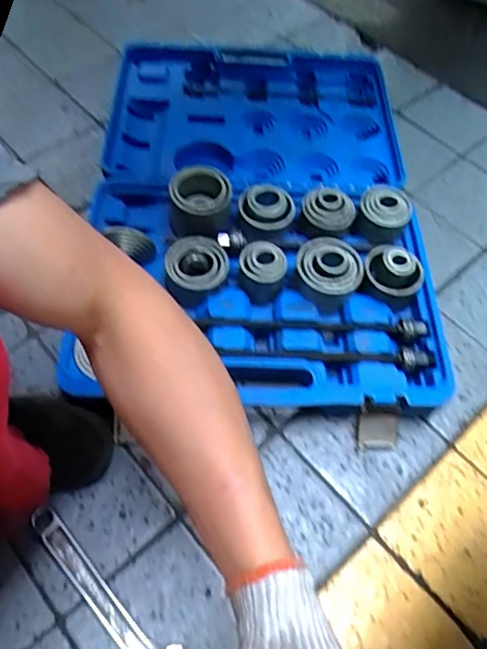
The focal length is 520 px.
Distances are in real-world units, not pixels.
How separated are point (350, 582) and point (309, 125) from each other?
723 mm

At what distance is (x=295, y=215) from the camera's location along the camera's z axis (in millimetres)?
769

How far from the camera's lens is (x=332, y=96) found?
966 mm

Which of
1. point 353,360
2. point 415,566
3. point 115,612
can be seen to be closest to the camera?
point 115,612

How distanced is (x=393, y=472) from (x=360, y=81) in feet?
2.38

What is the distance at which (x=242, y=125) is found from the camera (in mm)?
885

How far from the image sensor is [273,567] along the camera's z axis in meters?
0.32

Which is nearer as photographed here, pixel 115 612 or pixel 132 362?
pixel 132 362

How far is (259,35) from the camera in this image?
108.9 cm

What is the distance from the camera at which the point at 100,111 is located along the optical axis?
3.012ft

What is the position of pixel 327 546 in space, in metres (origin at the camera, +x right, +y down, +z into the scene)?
(0.096, 0.251, 0.590)

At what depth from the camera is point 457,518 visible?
2.002 feet

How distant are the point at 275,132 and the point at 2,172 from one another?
2.279 ft

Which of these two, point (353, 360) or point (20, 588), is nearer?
point (20, 588)

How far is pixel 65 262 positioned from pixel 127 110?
66.6cm

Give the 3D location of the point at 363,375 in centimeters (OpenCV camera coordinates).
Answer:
(15.4, 6.5, 66.6)

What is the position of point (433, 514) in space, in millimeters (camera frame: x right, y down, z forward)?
(223, 223, 612)

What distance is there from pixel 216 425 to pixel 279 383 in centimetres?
30.2

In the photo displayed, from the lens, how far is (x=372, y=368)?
663 mm

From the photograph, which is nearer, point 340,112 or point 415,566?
point 415,566

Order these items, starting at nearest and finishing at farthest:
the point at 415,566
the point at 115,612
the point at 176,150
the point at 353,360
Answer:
the point at 115,612 < the point at 415,566 < the point at 353,360 < the point at 176,150

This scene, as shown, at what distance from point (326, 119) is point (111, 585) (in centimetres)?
80.7

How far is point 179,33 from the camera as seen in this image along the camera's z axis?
1.00 m
